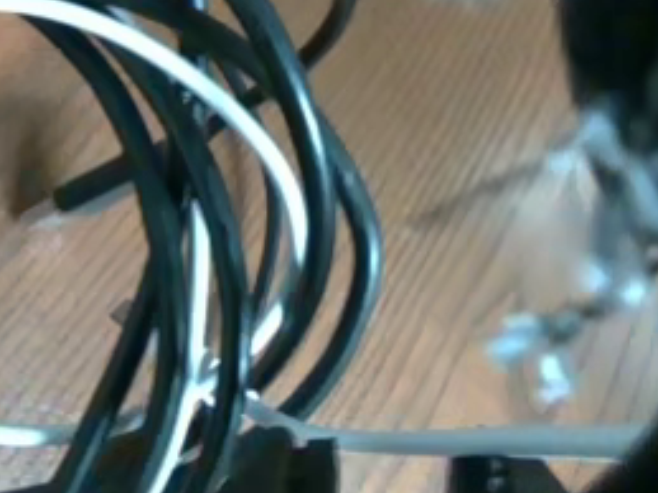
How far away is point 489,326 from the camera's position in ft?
1.05

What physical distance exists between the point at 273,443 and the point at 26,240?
0.15 m

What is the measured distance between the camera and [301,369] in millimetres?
260

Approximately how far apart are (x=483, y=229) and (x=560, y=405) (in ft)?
0.26

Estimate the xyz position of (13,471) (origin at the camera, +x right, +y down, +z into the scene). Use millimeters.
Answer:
(-74, 53, 205)

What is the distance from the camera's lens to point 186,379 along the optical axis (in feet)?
0.44

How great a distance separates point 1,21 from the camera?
0.721 feet

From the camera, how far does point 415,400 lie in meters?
0.29

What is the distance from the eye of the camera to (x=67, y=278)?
0.22 meters

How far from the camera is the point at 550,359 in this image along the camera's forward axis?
1.118ft

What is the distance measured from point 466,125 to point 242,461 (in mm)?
265

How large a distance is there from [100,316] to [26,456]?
0.124ft

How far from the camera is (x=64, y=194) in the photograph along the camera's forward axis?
220 mm

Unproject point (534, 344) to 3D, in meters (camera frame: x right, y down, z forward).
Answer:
(0.084, 0.040, 0.336)

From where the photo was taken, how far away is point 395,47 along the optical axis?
0.31 meters

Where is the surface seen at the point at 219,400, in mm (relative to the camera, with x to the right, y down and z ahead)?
(-18, 25, 141)

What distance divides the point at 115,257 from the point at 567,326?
0.20m
